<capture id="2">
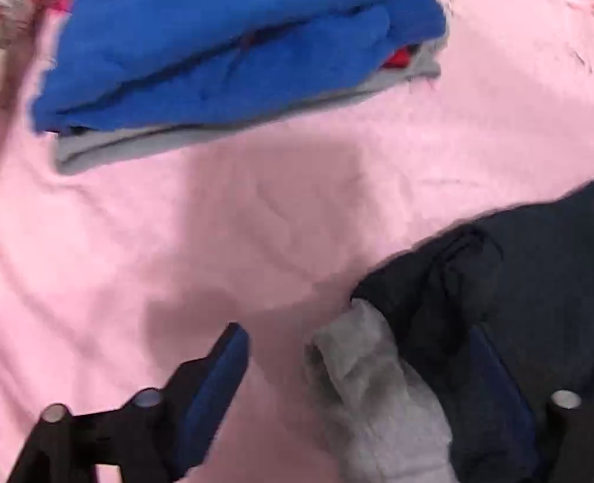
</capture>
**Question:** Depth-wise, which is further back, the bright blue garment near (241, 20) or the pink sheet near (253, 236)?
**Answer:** pink sheet

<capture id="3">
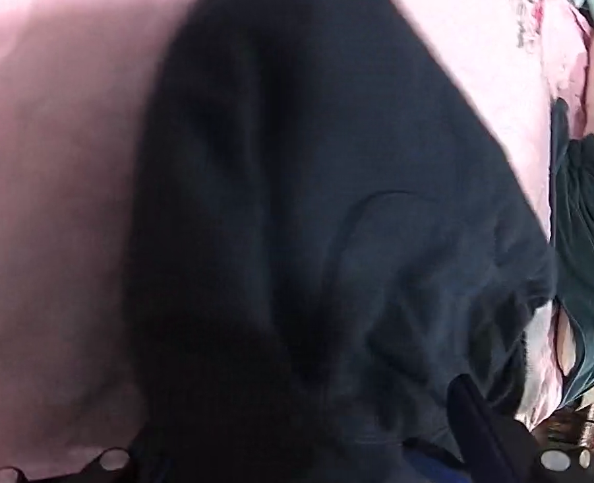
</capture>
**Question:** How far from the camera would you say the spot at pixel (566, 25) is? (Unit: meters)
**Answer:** 0.504

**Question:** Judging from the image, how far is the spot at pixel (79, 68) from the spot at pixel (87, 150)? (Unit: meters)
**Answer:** 0.024

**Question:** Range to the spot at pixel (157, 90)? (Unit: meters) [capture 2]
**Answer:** 0.151

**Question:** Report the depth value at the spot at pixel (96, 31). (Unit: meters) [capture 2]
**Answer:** 0.126

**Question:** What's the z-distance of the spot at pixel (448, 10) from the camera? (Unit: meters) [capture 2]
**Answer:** 0.241

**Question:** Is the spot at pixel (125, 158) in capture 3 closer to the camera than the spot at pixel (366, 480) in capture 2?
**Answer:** yes

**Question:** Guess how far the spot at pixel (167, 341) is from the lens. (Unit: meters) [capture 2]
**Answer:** 0.157

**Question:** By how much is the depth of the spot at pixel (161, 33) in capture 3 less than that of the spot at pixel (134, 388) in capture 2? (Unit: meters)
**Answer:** 0.038

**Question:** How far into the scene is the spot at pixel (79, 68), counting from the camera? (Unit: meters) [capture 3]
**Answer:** 0.095

